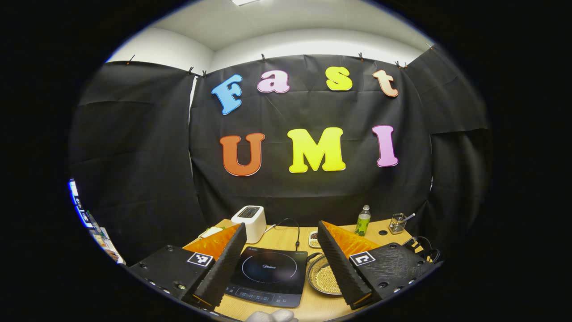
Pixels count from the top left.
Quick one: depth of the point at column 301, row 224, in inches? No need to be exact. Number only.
32

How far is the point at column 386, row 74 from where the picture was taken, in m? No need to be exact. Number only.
0.67

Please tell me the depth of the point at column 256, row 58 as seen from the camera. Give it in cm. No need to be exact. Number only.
89

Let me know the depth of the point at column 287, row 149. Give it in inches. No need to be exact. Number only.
32

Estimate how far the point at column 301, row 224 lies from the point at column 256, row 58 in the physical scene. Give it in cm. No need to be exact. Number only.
149

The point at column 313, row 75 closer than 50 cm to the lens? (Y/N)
N

